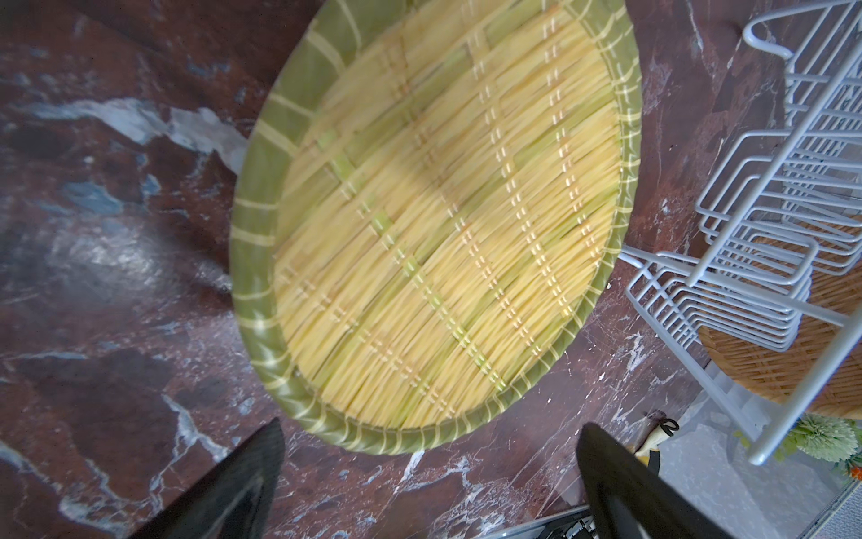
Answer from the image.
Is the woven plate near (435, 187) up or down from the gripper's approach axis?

up

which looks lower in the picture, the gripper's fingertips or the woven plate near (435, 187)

the gripper's fingertips

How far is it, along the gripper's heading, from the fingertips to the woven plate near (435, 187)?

0.053 meters

